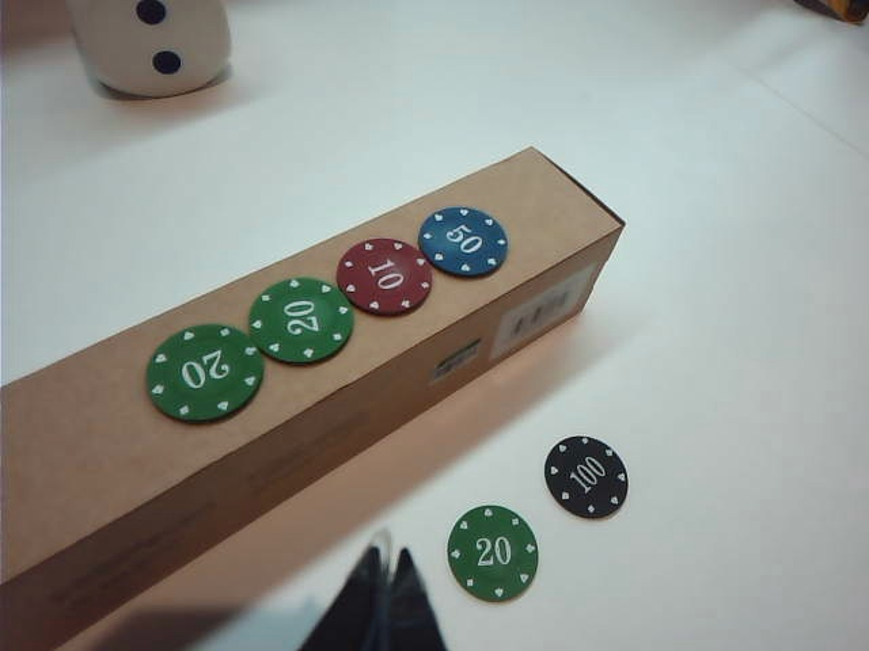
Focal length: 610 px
Suppose you drive the end effector forward by 20 centimetres. Would you still come up short of the box @ [118, 491]? no
Does the box @ [118, 491] appear on the left or right relative to the tool tip? left
For the next grasp on the black chip @ [587, 475], shift left or shift right? right
30 centimetres forward along the gripper axis — would that still leave it short of the black chip @ [587, 475]? no
